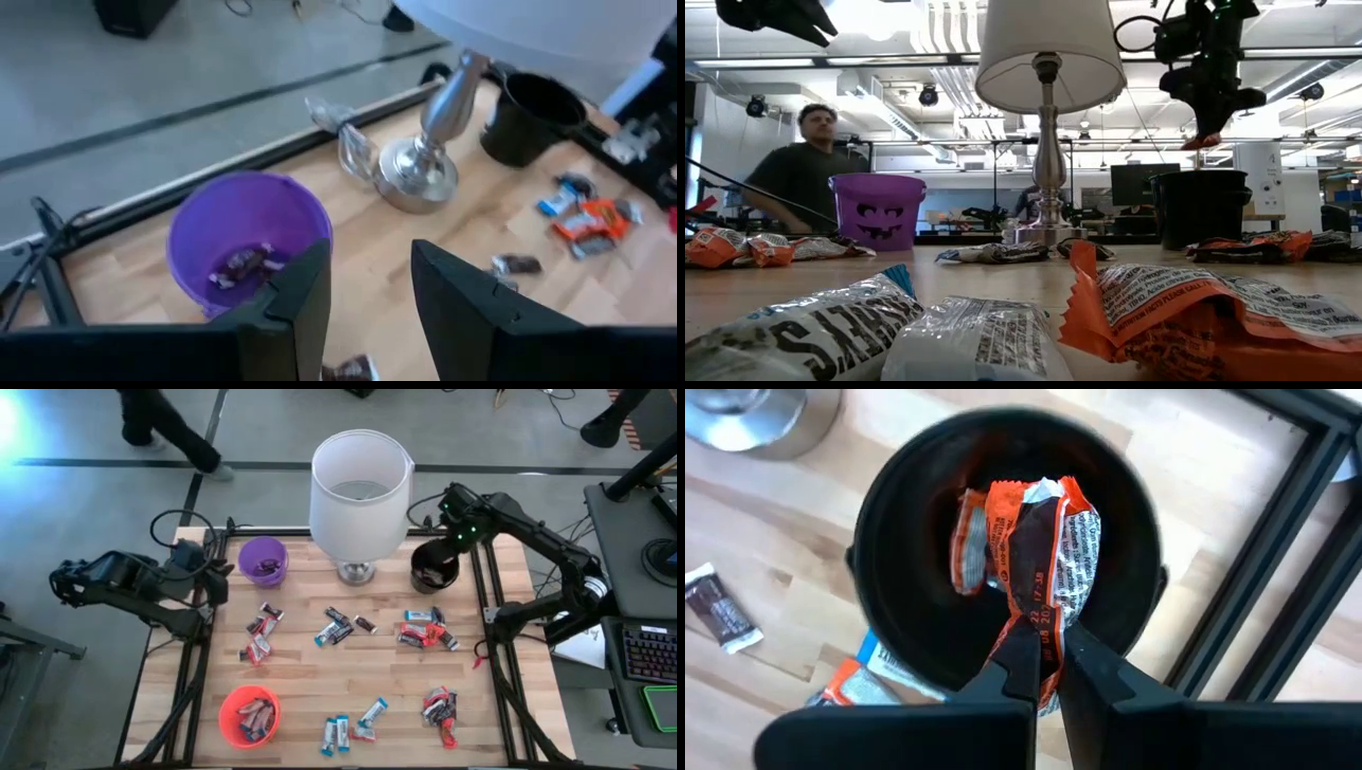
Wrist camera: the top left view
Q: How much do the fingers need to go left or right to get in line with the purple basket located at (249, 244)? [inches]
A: Left: 4.9 inches
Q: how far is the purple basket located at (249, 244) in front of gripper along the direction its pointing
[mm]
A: 278 millimetres
